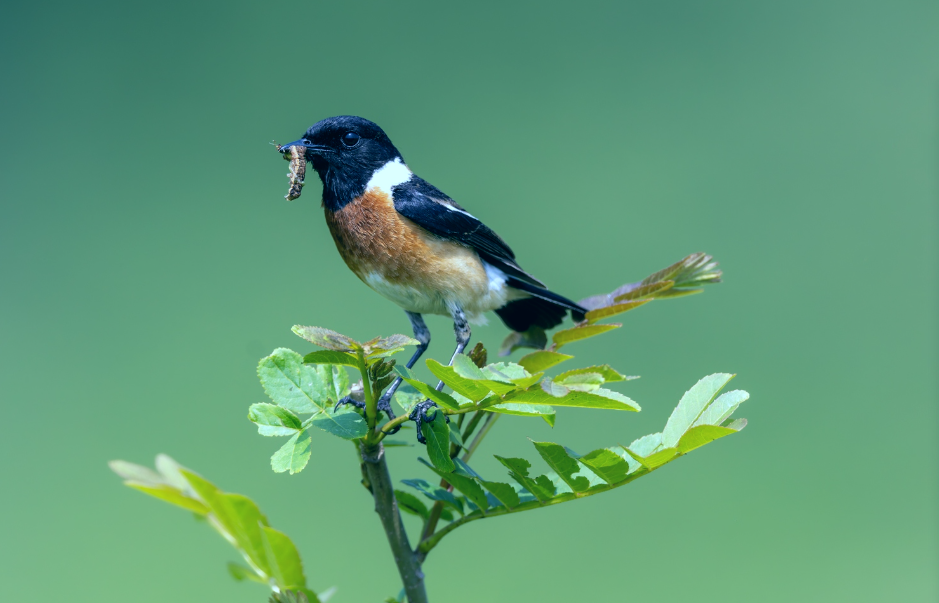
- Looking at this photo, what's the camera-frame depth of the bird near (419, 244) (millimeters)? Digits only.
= 380
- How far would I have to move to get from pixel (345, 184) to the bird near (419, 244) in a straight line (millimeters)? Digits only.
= 35
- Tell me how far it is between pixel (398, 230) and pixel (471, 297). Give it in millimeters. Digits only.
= 36
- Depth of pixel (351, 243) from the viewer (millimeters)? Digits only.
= 379
